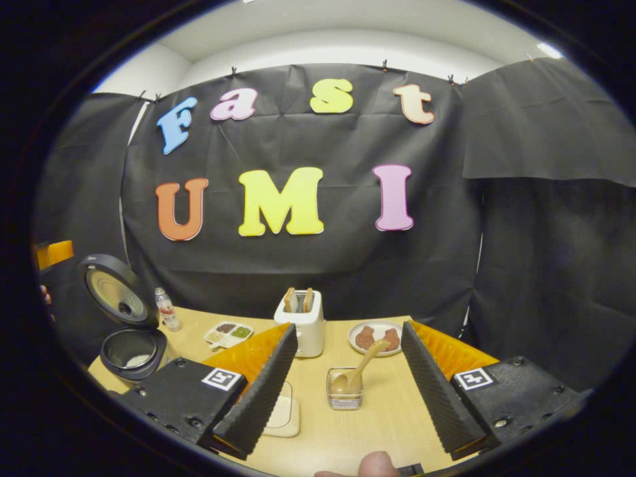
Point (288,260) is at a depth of 89 cm.
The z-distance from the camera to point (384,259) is 88 cm.
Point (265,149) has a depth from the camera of 86 cm.
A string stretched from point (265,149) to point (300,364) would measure 94 cm.
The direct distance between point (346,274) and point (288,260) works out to 26 cm.
